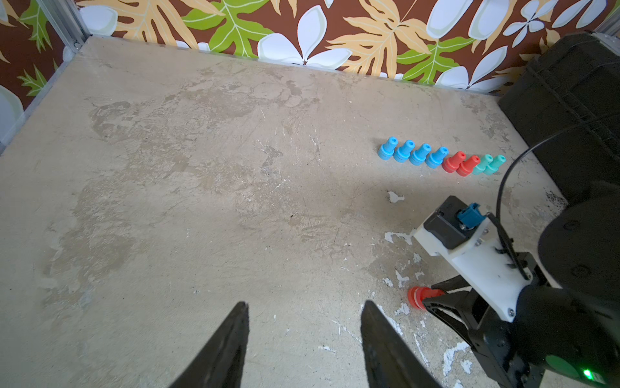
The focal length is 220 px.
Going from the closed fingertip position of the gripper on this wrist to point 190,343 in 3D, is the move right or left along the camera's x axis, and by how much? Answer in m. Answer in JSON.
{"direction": "left", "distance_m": 0.123}

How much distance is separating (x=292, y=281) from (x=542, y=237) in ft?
0.760

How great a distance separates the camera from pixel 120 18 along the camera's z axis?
438 millimetres

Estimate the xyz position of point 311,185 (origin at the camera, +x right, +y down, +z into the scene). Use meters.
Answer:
(0.006, -0.008, 0.353)

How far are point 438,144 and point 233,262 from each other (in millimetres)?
462

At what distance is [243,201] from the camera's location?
1.038ft

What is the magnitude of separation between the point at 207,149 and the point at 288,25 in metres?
0.330

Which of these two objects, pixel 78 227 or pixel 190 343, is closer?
pixel 190 343

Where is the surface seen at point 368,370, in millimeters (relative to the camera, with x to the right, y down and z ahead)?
(25, 67, 87)

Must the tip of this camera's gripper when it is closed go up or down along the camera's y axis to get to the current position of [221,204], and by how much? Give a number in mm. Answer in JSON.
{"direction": "up", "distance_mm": 33}

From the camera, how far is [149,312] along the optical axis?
9.16 inches

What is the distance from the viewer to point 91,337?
0.214m

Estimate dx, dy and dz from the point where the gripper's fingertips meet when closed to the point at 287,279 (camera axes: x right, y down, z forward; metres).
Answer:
(-0.025, 0.055, 0.181)

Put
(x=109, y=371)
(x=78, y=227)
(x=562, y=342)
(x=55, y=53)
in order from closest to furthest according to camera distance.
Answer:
(x=562, y=342), (x=109, y=371), (x=78, y=227), (x=55, y=53)

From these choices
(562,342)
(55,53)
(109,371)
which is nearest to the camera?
(562,342)

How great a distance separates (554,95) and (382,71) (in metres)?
0.375

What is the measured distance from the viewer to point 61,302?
0.222 m

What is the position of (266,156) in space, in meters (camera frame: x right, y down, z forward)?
(-0.068, -0.053, 0.364)

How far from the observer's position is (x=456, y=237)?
0.600 ft

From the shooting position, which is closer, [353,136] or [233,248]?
[233,248]

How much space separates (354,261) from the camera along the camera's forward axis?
1.003 feet

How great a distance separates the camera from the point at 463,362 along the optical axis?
0.888ft

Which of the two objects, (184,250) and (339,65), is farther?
(339,65)

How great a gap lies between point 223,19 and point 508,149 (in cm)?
70.0

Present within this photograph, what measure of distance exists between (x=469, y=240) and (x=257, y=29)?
0.534 metres

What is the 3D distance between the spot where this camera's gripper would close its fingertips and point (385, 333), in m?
0.034

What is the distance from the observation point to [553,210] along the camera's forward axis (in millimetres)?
440
